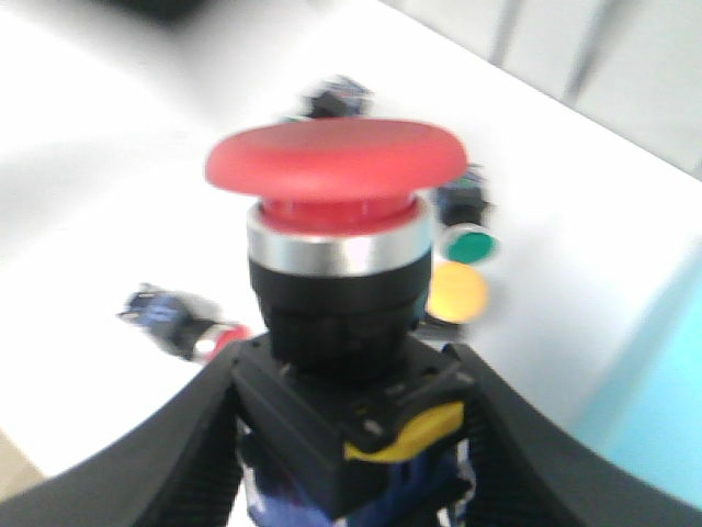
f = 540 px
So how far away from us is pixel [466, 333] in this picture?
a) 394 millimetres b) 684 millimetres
a
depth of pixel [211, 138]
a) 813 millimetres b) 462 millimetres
b
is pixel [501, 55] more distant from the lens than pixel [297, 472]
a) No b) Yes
b
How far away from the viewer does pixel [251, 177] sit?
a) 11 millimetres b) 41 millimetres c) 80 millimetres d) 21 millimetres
c
